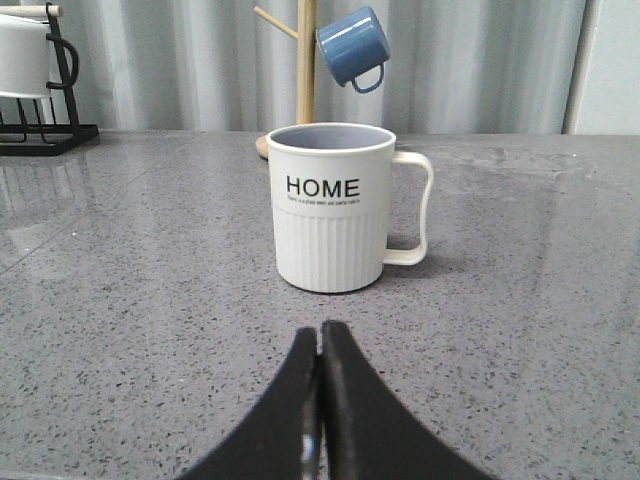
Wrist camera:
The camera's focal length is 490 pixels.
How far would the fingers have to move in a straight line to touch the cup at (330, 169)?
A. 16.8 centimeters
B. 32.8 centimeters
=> A.
